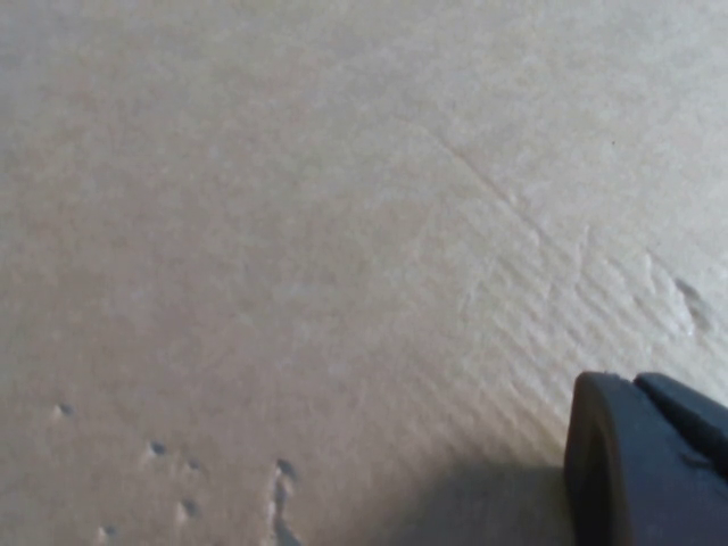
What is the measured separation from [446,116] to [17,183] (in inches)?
3.74

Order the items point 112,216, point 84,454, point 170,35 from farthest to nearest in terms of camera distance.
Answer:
1. point 170,35
2. point 112,216
3. point 84,454

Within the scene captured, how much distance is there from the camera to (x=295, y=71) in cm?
16.4

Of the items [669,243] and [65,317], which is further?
[669,243]

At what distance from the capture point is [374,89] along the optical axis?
0.165 m

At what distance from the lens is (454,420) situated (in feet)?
0.420

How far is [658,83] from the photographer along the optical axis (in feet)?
0.599

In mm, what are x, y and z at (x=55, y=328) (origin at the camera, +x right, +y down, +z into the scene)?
(-55, 8, 127)

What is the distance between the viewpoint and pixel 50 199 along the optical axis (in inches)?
5.46

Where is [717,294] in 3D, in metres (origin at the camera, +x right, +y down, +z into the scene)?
(0.079, 0.003, 0.152)

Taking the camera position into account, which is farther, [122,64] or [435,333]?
[122,64]

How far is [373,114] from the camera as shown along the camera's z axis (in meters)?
0.161

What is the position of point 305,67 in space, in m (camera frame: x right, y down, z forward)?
(-0.012, -0.051, 0.165)

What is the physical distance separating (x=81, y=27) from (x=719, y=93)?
16.2 cm

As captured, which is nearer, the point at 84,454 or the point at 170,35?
the point at 84,454

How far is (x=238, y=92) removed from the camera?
0.158 metres

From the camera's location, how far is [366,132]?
0.520ft

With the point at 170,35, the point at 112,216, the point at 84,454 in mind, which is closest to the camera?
the point at 84,454

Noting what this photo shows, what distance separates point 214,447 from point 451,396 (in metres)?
0.044

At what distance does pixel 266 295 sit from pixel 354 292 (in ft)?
0.057

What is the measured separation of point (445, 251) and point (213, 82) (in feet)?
0.217

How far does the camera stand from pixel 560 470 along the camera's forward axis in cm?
12.6
